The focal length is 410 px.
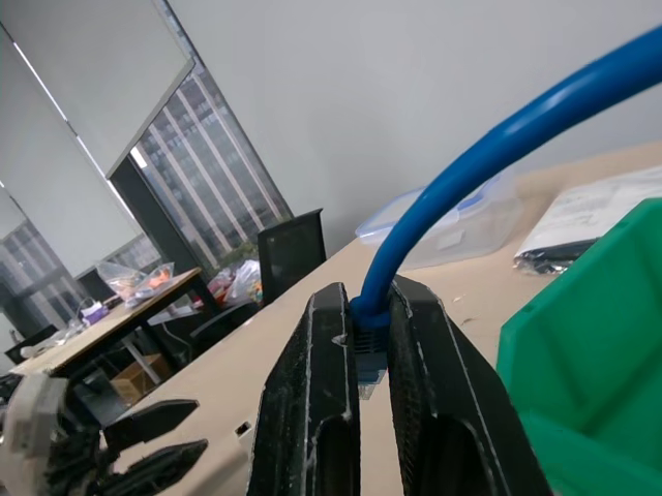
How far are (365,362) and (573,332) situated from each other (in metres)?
0.162

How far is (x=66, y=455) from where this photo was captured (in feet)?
0.804

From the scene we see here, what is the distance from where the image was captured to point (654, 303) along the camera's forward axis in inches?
8.50

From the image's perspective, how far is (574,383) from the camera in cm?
19.9

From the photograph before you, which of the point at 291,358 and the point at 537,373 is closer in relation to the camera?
the point at 291,358

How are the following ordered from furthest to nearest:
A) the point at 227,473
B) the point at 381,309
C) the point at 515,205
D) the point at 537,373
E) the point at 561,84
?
the point at 515,205 → the point at 227,473 → the point at 537,373 → the point at 381,309 → the point at 561,84

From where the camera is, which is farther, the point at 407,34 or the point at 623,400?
the point at 407,34

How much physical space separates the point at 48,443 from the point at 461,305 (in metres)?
0.345

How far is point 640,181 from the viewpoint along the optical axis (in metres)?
0.374

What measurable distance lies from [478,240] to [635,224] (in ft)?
0.784

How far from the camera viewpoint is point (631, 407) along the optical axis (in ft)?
0.646

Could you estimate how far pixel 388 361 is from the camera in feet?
0.277

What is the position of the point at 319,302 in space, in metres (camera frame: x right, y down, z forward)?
(-0.001, 0.011, 0.081)

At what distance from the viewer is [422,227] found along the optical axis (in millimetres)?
69

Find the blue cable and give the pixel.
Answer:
(497, 135)

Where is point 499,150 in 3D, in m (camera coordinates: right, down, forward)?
(0.026, -0.015, 0.061)

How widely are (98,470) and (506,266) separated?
1.274 feet

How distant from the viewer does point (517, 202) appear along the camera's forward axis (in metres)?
0.483
